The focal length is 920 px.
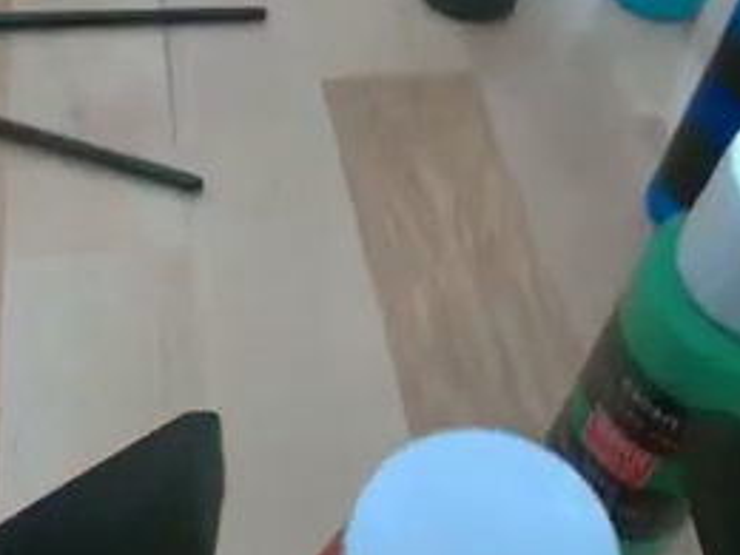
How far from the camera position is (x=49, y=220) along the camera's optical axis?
23.3cm

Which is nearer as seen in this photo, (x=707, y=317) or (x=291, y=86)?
(x=707, y=317)

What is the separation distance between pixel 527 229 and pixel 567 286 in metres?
0.020

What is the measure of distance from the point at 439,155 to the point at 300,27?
0.066 meters

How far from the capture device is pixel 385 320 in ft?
0.735

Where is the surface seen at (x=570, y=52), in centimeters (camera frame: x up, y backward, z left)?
(7.1, -29.1, -6.3)

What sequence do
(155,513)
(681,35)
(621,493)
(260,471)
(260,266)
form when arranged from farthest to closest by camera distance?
(681,35)
(260,266)
(260,471)
(621,493)
(155,513)

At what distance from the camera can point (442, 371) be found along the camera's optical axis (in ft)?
0.710

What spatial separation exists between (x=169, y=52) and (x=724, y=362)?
0.196m

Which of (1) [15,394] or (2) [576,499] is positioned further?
(1) [15,394]

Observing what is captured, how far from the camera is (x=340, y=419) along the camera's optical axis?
0.207 meters

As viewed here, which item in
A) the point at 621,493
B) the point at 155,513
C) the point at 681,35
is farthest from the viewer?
the point at 681,35

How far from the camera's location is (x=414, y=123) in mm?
265

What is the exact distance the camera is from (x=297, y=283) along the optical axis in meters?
0.228

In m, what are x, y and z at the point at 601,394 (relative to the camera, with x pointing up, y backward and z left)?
(-0.021, -0.161, -0.041)

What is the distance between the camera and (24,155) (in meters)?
0.246

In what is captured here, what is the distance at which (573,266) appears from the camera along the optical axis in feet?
0.784

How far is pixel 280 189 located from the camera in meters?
0.246

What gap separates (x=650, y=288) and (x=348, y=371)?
3.53 inches

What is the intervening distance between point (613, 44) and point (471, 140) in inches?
2.70

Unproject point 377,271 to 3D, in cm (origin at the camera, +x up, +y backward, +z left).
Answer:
(0.1, -23.2, -0.2)

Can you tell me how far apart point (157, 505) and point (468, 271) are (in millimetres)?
162

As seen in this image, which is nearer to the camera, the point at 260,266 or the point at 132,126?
the point at 260,266
